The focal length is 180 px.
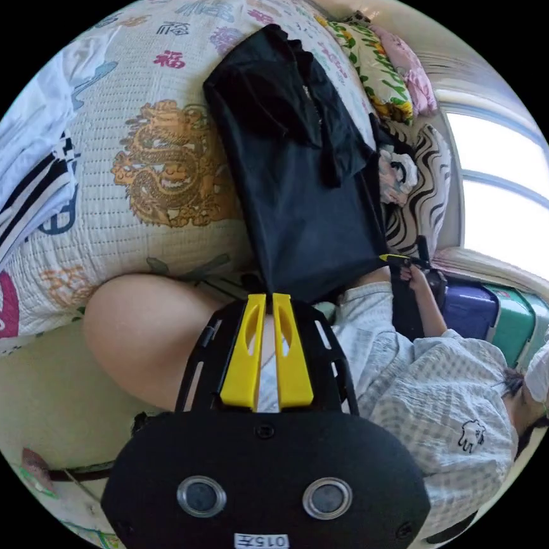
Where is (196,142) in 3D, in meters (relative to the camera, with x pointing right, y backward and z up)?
(-0.121, -0.225, 0.212)

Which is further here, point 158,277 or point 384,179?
point 384,179

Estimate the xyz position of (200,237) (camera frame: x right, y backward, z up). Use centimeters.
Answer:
(-11.6, -26.3, 5.9)

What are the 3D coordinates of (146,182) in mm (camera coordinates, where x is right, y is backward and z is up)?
(-168, -182, 125)

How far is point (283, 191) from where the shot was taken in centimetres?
36.2

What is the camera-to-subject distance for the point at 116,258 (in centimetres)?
18.3

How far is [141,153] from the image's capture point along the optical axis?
0.17 m

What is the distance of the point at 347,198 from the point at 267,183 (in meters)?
0.38

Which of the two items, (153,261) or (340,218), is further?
(340,218)

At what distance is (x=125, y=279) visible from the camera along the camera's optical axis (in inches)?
7.97

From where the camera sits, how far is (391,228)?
3.266 feet

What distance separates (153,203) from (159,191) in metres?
0.02

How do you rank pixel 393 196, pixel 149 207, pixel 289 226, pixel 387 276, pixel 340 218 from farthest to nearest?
pixel 393 196
pixel 387 276
pixel 340 218
pixel 289 226
pixel 149 207

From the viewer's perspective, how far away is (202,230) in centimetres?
26.2

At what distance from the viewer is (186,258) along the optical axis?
26.4cm

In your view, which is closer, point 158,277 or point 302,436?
point 302,436

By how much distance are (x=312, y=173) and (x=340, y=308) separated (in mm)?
456

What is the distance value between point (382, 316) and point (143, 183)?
773mm

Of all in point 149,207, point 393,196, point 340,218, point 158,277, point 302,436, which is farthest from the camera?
point 393,196

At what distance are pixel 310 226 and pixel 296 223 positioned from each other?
52mm

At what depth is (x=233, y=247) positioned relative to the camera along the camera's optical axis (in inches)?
12.54

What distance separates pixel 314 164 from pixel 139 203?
41.9cm

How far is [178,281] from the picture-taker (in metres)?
0.28
